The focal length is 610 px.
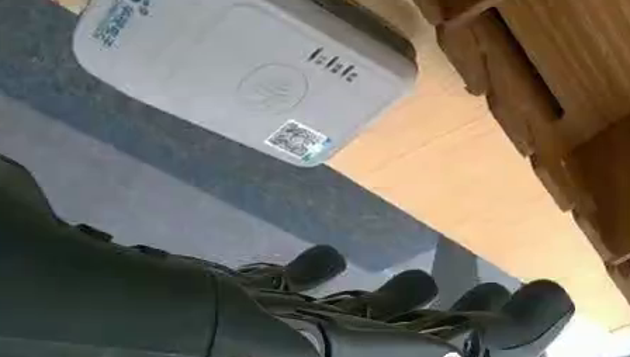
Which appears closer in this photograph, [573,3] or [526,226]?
[573,3]

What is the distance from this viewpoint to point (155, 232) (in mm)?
1967

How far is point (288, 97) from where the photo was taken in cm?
26.7

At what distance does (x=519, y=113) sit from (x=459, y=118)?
136 mm

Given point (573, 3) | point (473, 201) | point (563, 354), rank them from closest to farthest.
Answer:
point (573, 3)
point (473, 201)
point (563, 354)

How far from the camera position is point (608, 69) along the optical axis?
20.2cm

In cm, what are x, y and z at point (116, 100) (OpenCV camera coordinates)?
(-45.1, -18.3, 147.8)

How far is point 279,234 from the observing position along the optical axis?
1.972m

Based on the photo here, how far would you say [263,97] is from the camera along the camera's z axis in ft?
0.876

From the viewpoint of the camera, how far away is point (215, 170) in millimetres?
1694

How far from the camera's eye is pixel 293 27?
0.771ft

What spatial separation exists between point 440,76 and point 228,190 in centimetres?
150.4

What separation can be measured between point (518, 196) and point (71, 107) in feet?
4.349

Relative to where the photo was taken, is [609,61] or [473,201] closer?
[609,61]

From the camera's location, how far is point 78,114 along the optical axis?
1.528 metres

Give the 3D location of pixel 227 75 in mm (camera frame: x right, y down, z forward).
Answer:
(-35, -43, 256)

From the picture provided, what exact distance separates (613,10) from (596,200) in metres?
0.067

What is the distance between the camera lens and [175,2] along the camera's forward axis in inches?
8.95

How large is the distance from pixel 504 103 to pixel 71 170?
65.92 inches

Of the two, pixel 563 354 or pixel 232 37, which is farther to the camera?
pixel 563 354

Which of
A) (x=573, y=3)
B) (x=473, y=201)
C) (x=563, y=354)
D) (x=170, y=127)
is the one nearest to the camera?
(x=573, y=3)

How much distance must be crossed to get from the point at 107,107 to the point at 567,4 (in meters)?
1.426

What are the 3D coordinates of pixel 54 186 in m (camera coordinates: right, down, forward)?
(-0.693, 0.017, 1.764)
